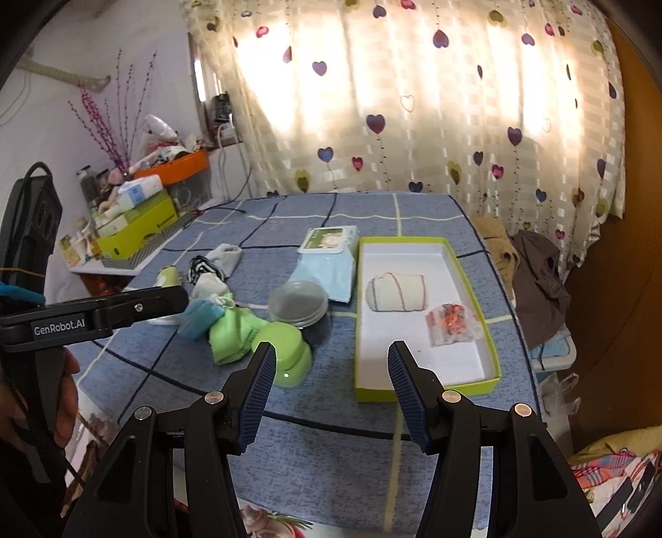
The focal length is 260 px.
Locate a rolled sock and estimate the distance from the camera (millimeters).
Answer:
(396, 292), 309 millimeters

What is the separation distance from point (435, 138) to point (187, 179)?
84.7 centimetres

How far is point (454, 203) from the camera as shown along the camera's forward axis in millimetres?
591

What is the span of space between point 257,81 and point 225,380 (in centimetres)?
79.3

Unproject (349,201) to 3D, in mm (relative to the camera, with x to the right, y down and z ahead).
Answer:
(52, -212, 656)

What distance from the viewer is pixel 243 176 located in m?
0.864

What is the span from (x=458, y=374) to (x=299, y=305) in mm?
199

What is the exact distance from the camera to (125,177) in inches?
28.99

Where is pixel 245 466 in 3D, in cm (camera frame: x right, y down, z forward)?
(-8.2, 18.0, 18.9)

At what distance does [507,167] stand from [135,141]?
138.4 centimetres

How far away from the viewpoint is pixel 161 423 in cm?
6.1

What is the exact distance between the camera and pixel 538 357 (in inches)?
21.35

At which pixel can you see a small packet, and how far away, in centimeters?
(452, 324), 26.8 centimeters

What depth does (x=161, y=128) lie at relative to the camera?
654 mm

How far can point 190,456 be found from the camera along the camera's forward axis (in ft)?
0.156

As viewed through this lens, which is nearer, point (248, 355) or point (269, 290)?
point (248, 355)

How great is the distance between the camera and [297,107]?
2.022 feet

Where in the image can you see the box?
[383, 355]

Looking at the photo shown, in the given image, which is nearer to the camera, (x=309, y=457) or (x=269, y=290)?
(x=309, y=457)

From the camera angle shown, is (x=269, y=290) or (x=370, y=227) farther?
(x=370, y=227)
